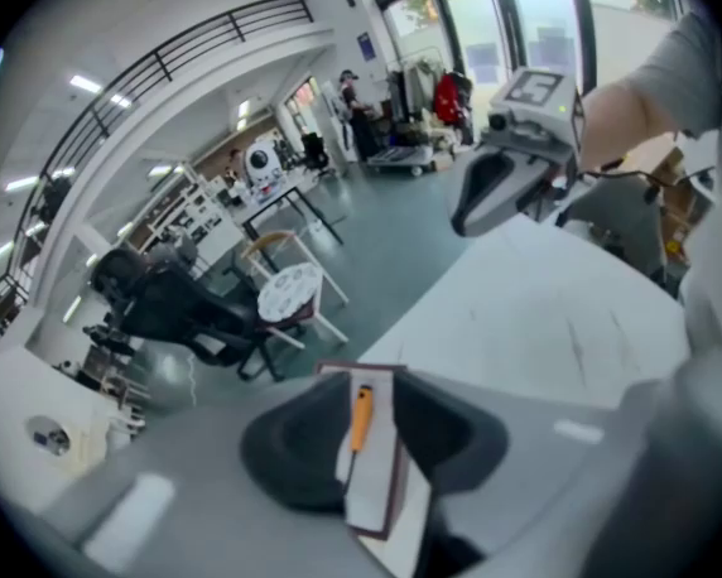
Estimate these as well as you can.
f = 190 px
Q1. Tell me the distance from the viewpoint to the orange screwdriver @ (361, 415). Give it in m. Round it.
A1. Approximately 0.20 metres

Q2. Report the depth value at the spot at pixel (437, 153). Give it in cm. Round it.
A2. Approximately 202 centimetres

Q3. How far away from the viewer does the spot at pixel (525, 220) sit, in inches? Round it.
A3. Approximately 14 inches

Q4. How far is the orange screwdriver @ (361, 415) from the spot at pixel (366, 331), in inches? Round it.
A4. Approximately 40 inches

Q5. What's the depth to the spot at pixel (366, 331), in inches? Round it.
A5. Approximately 47 inches

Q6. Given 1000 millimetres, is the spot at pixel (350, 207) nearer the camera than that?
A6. No

